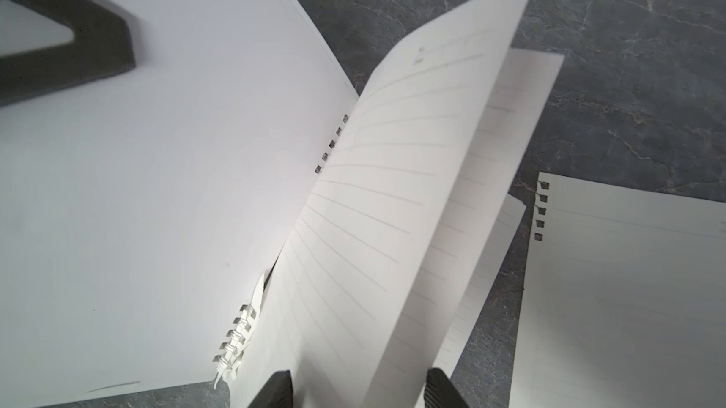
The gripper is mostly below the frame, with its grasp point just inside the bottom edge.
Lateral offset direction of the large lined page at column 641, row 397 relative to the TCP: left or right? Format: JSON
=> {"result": "right"}
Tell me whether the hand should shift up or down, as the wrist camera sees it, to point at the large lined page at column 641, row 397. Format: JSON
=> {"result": "down"}
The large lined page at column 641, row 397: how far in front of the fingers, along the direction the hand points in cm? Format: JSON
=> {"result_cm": 6.6}
